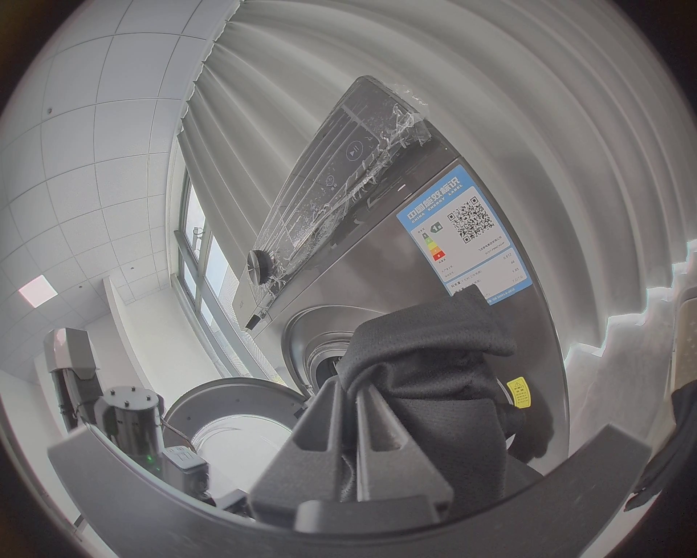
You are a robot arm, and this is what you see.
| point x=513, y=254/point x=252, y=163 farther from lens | point x=252, y=163 |
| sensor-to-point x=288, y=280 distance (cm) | 26.8 |
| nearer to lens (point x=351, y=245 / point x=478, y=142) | point x=351, y=245 |
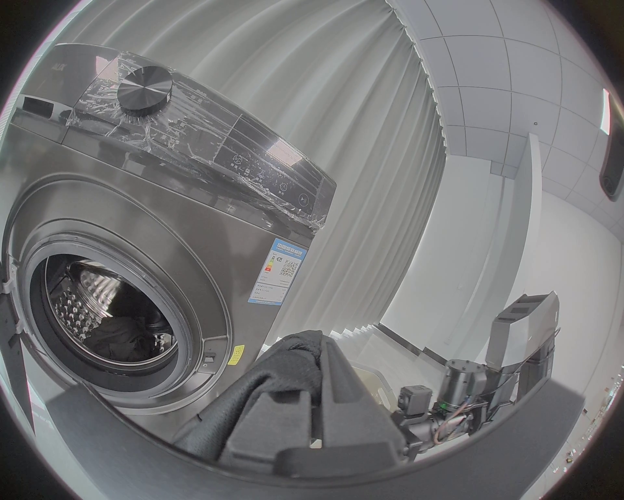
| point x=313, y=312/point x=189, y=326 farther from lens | point x=313, y=312 |
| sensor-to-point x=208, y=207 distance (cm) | 17.3 |
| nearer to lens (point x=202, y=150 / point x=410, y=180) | point x=202, y=150 |
